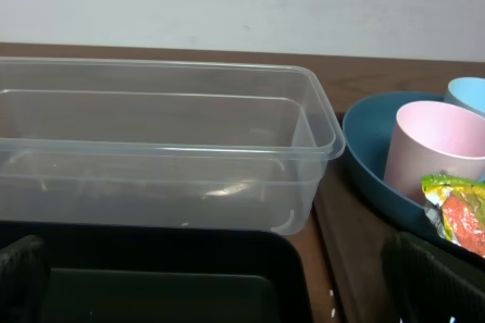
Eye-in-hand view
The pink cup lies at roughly 11.6 inches from the camera.
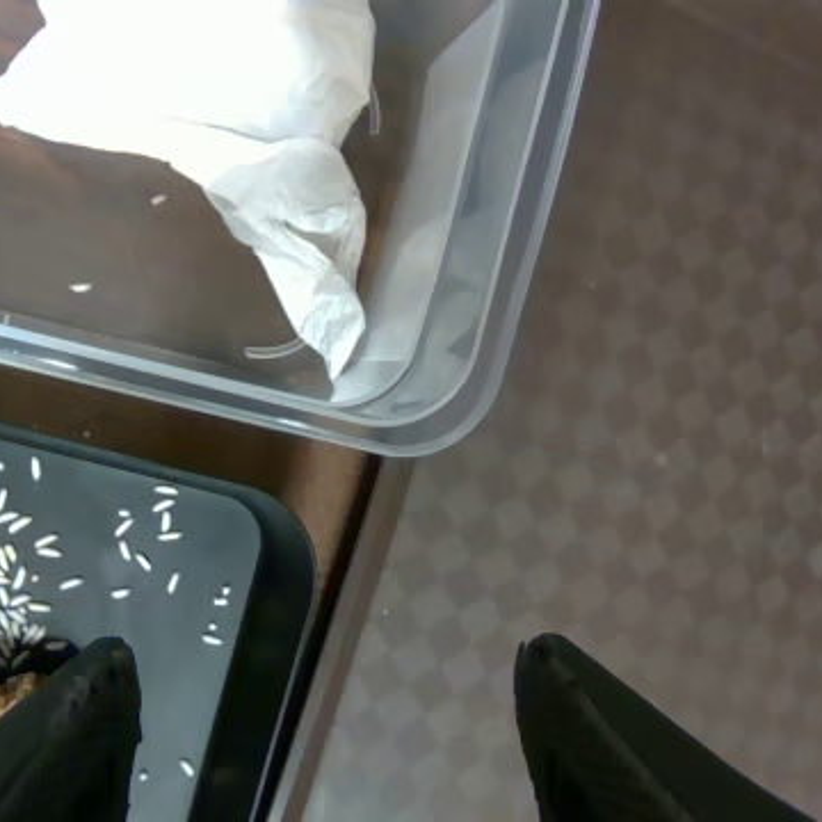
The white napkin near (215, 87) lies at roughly 8.1 inches from the camera.
